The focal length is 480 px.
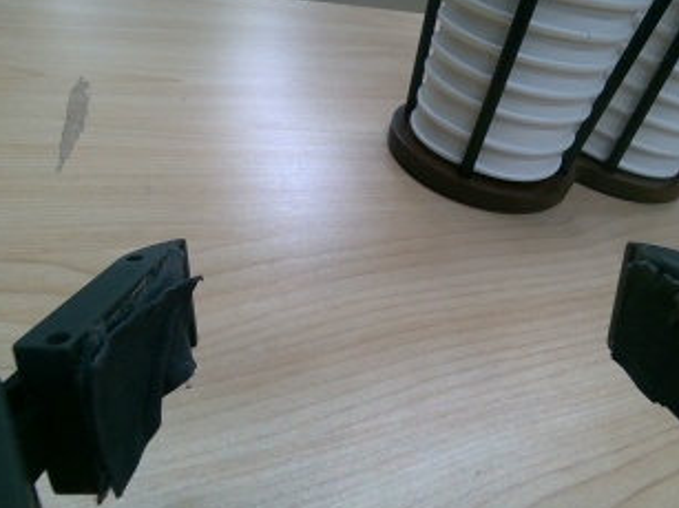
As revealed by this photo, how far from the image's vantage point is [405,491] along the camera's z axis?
0.130 m

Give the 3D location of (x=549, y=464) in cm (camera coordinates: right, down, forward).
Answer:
(6.4, 6.4, 14.3)

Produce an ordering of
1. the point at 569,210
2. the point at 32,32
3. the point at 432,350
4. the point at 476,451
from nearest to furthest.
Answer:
the point at 476,451, the point at 432,350, the point at 569,210, the point at 32,32

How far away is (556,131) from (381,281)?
118mm

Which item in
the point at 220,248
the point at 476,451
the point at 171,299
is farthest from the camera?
the point at 220,248

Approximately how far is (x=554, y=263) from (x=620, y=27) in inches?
4.09

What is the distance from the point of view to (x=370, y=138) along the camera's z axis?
0.278 meters

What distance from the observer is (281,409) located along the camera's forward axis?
0.467 feet

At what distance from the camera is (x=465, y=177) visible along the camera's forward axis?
0.777 ft

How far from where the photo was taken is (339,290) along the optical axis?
0.182m

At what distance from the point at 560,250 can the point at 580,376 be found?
0.075m

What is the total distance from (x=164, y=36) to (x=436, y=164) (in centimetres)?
22.3

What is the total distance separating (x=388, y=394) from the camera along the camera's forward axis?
0.152 meters

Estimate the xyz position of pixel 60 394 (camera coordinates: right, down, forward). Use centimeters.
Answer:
(-3.6, 1.8, 6.2)

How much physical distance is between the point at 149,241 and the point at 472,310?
0.127m

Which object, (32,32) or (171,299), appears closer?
(171,299)

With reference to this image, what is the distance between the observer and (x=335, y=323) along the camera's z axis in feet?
0.559

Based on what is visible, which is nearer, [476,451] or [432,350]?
[476,451]

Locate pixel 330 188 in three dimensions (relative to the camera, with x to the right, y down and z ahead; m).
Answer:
(-0.004, -0.032, 0.233)

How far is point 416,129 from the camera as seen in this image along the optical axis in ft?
0.842

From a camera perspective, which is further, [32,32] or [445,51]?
[32,32]

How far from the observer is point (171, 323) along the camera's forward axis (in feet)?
0.272

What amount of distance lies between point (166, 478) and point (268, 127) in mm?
193
